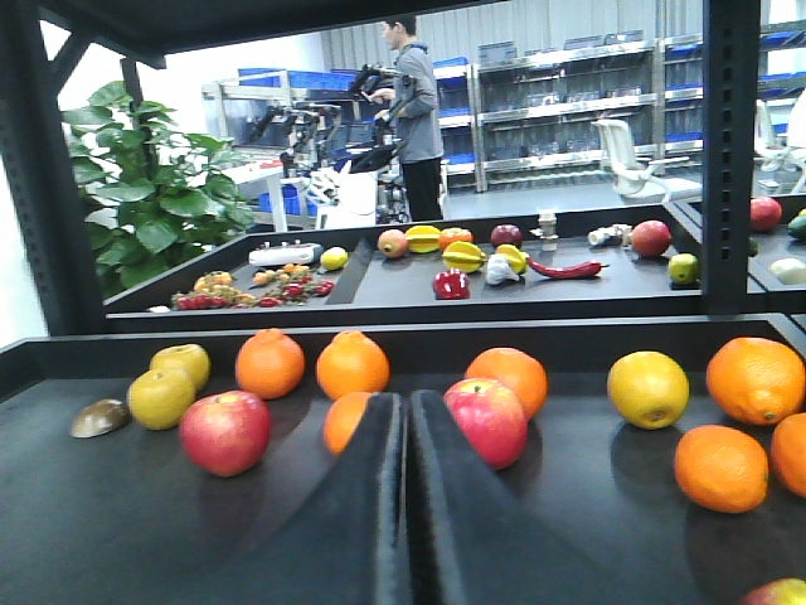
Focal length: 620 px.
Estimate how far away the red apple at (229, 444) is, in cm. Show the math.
True size ≈ 8.8 cm
Opposite edges: (217, 395), (237, 473)
Size in pixels = √((237 - 217)² + (473 - 395)²) = 81 px
Distance = focal length × true size / size in pixels = 620 × 8.8 / 81 = 67.4 cm
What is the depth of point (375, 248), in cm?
168.3
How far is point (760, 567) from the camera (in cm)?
48.0
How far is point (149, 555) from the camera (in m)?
0.579
